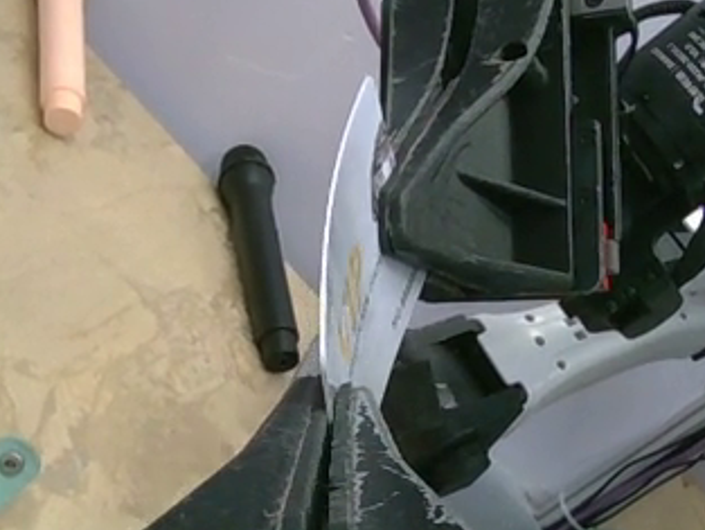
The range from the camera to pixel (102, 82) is 73 centimetres.
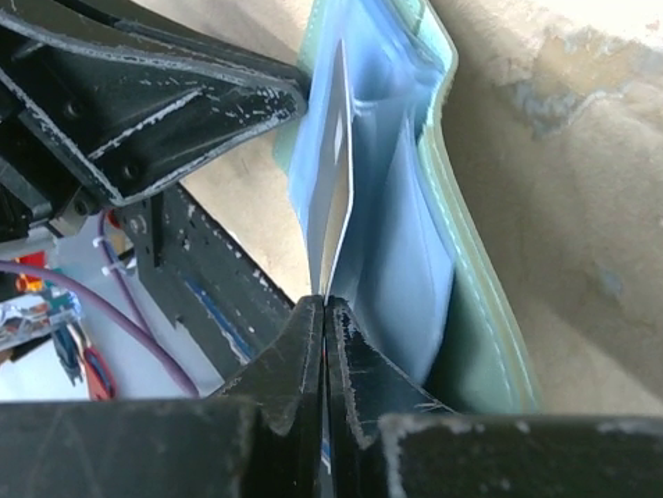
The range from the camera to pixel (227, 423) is 3 centimetres.
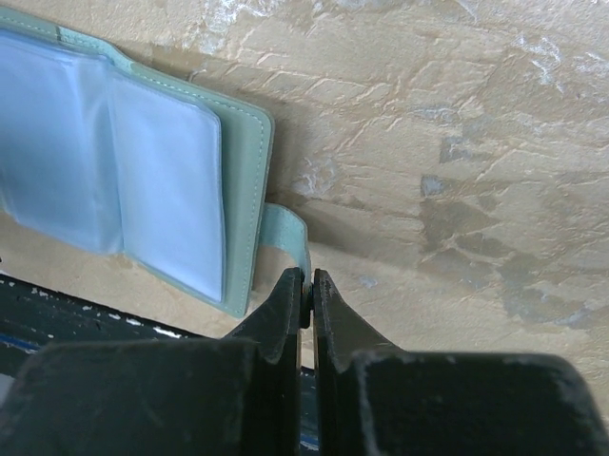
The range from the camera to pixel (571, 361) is 16 centimetres.
